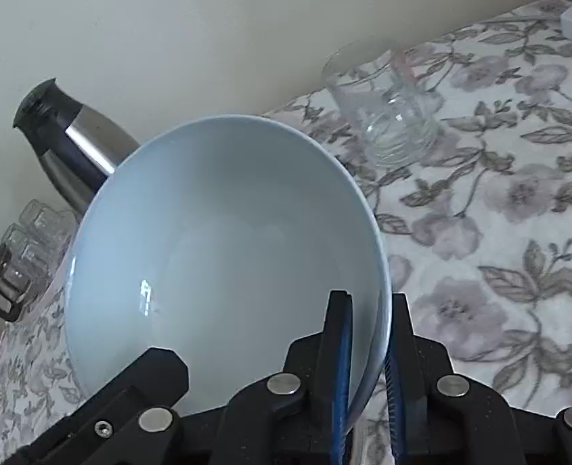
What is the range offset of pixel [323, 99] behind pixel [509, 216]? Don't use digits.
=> twenty-five centimetres
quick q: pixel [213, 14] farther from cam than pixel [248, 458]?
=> yes
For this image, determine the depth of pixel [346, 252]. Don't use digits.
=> thirteen centimetres
